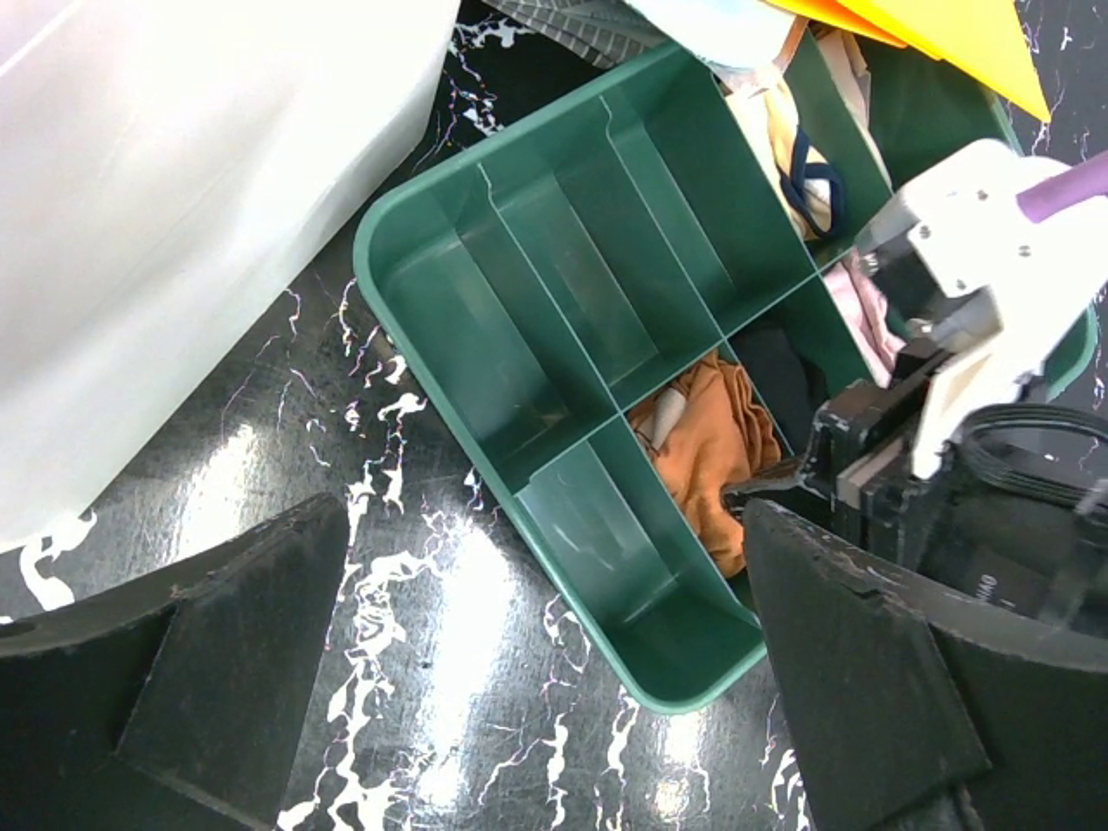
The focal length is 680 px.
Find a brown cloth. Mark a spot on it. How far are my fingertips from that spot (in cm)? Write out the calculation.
Where the fingertips would meet: at (547, 509), depth ≈ 14.9 cm
Brown cloth: at (721, 440), depth ≈ 30.1 cm
Forward = object depth − fingertip depth = 30.1 − 14.9 = 15.2 cm
Right of the fingertips ≈ 7.5 cm
Down from the fingertips ≈ -1.1 cm
Total distance = √(forward² + right² + down²) = √(15.2² + 7.5² + (-1.1)²) = 17.0 cm
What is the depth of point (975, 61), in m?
0.261
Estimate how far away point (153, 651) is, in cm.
7.6
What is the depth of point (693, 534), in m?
0.293
